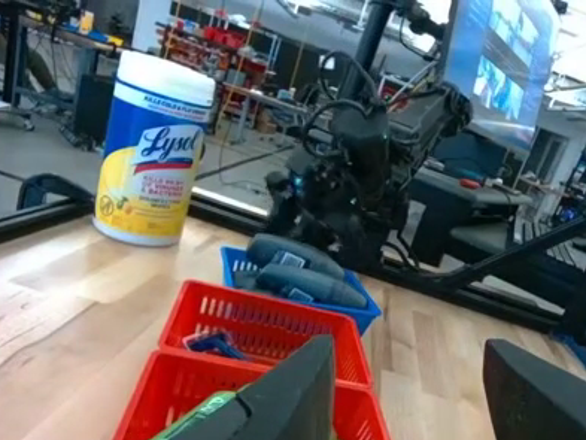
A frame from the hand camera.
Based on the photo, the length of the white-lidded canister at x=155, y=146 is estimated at 9.3 inches.
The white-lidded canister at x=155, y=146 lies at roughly 22.8 inches from the camera.
